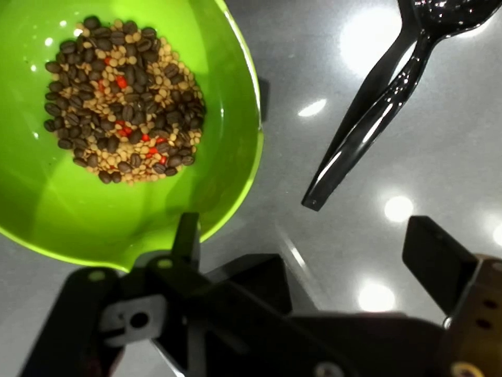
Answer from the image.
Question: Edge to edge, how wide is the bean mix located at [125, 106]? In inches, please.
Answer: 4.4 inches

